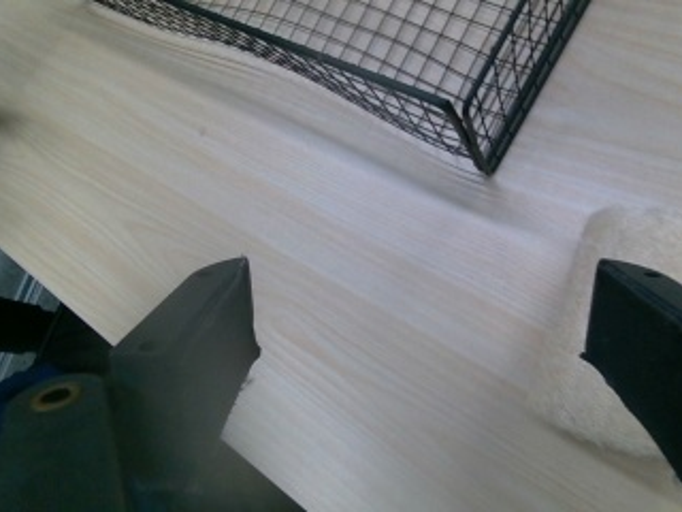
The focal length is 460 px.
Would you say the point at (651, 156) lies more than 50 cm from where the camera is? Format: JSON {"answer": false}
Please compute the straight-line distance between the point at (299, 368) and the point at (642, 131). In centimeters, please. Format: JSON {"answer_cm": 20.3}
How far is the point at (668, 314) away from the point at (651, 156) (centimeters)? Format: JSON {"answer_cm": 15.8}
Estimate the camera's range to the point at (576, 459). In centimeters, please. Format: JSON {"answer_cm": 18.8}
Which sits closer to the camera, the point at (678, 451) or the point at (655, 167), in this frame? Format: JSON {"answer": "point at (678, 451)"}
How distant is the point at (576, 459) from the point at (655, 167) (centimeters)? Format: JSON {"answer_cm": 13.1}
